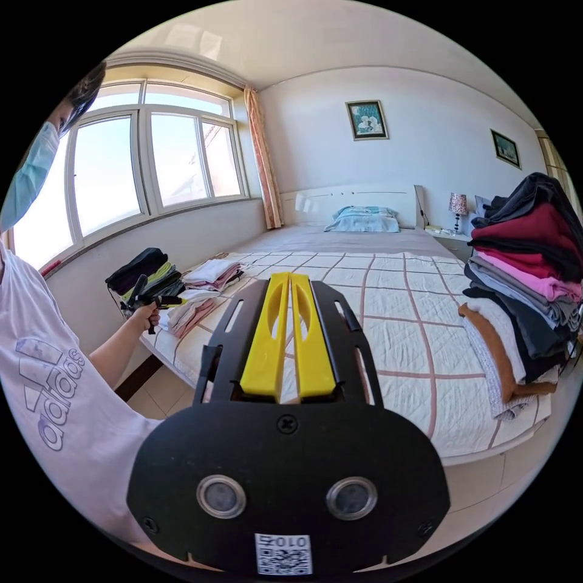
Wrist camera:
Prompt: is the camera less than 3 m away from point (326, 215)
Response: Yes

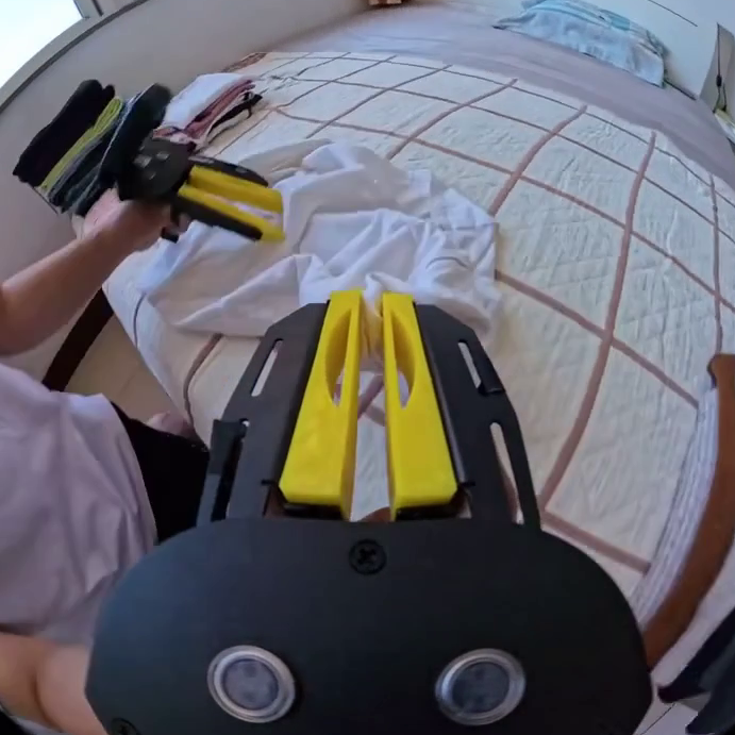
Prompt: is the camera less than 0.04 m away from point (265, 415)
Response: No

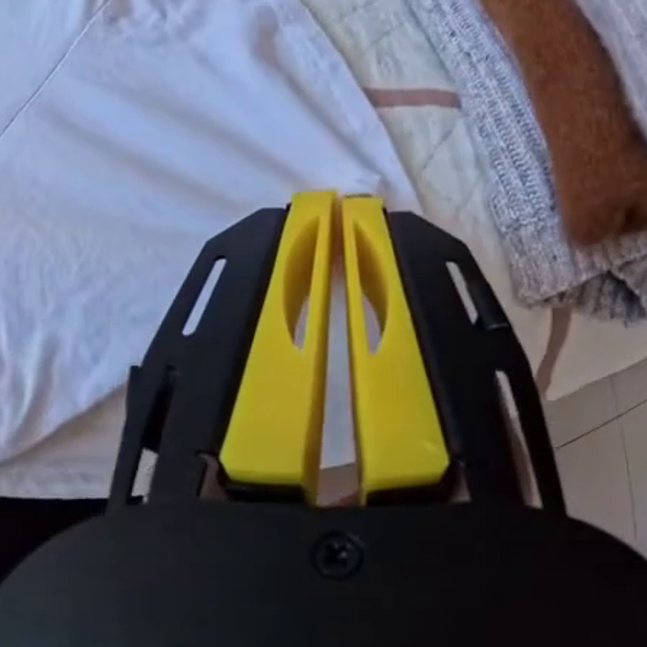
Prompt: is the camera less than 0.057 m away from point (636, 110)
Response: No

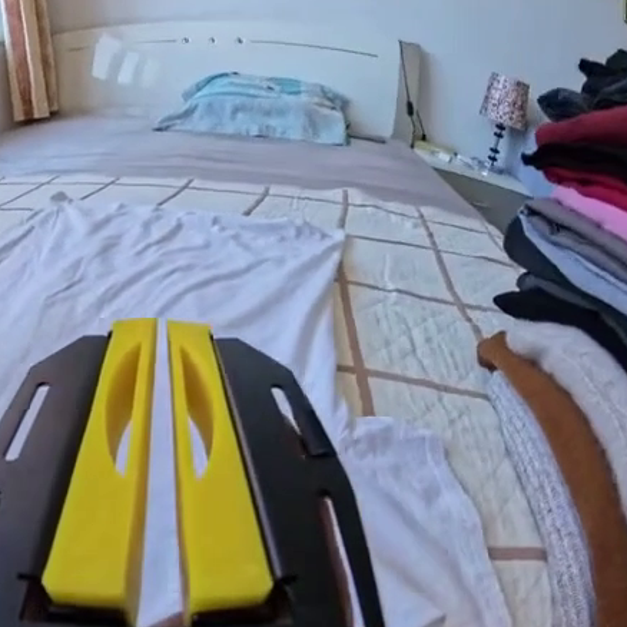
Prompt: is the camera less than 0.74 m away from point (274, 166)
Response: No

